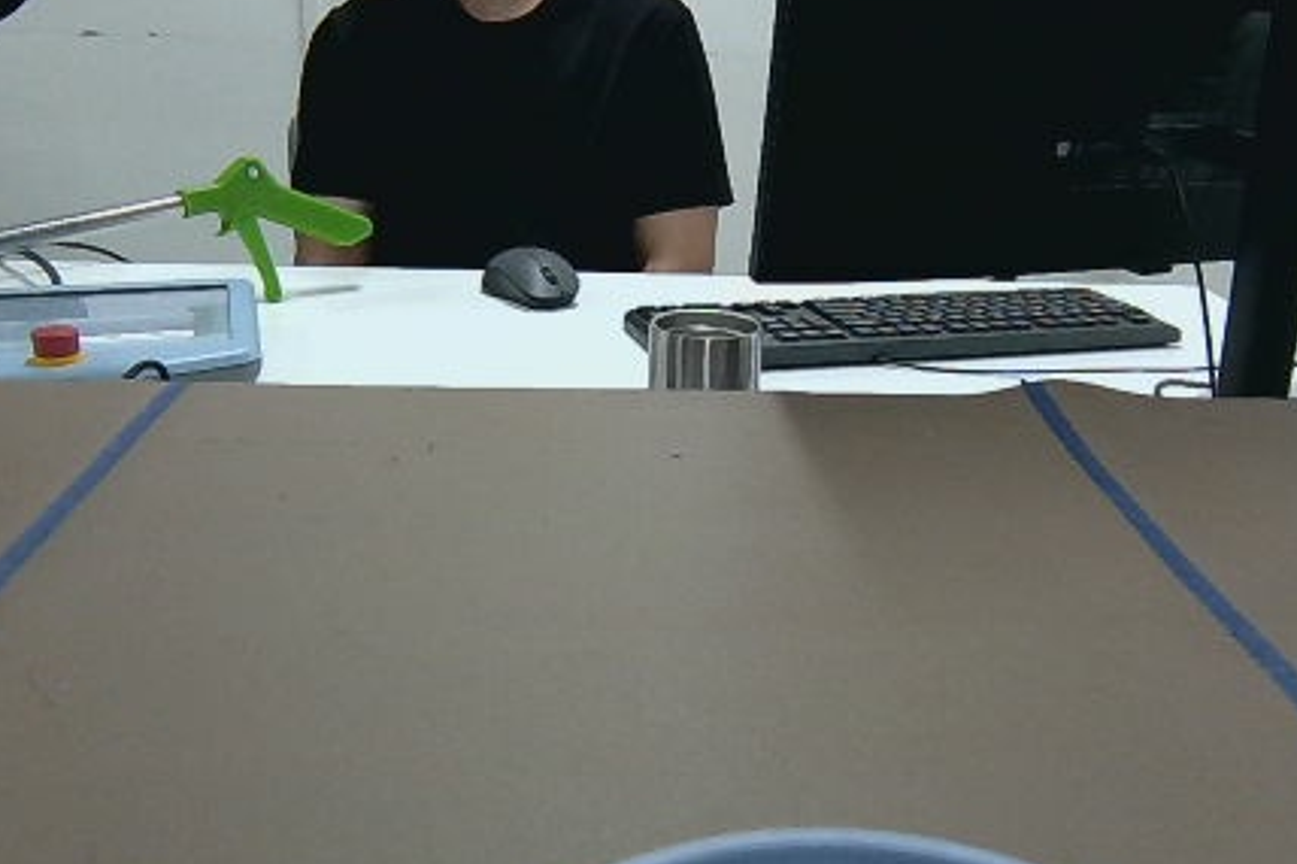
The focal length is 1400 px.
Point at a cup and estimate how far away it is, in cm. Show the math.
Position in the image: (698, 347)
Edge pixels: (650, 348), (759, 348)
Size in pixels = 759 - 650 = 109 px
True size ≈ 5.4 cm
Distance from the camera = focal length * true size / size in pixels = 1400 * 5.4 / 109 = 69.4 cm
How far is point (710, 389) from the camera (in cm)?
69.1
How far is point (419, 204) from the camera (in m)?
1.502
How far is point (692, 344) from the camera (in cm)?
69.5
